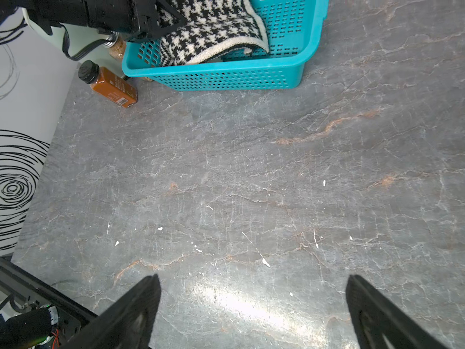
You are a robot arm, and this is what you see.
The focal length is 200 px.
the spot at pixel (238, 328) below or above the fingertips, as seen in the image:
below
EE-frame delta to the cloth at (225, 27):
6cm to the left; 15cm up; 36cm forward
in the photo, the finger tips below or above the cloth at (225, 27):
below
